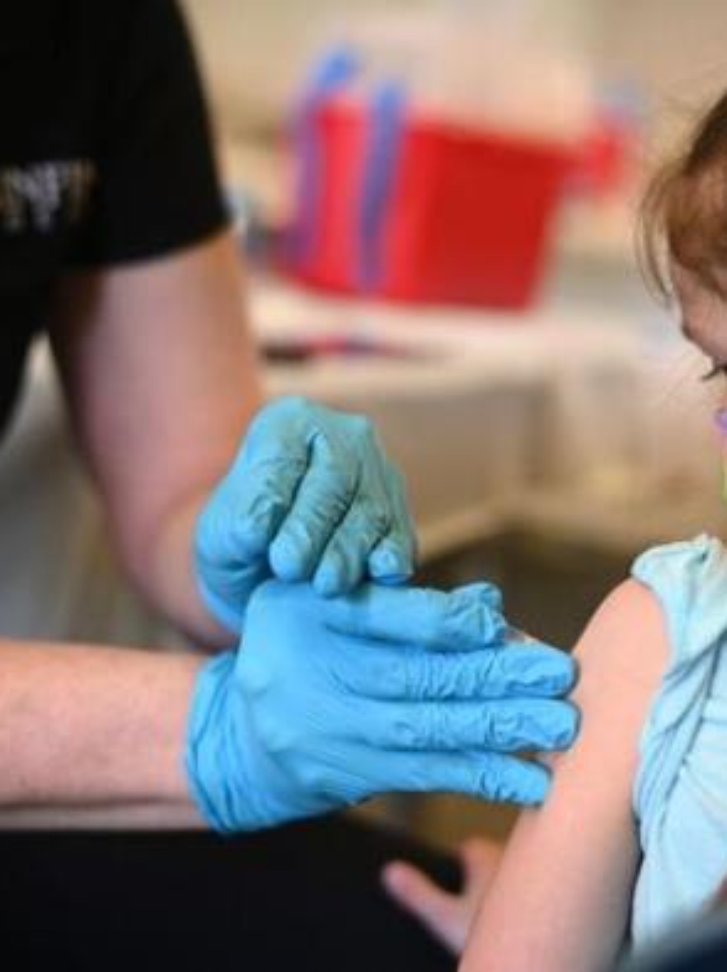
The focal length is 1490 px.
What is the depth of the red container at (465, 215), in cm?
204.9
